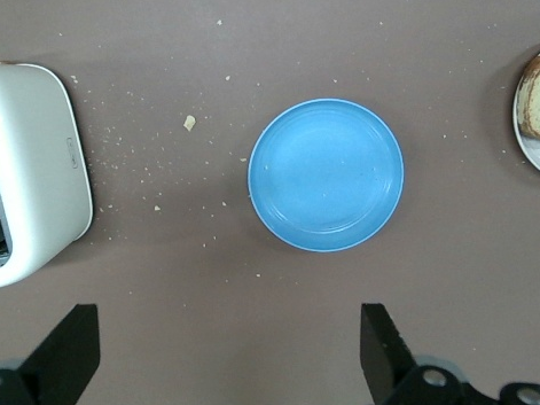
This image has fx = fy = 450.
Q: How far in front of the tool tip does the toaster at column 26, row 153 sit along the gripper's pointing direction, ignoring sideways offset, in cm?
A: 27.1
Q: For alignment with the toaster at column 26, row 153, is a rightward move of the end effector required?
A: No
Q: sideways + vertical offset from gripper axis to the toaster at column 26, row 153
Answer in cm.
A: 21.7 left, then 3.0 up
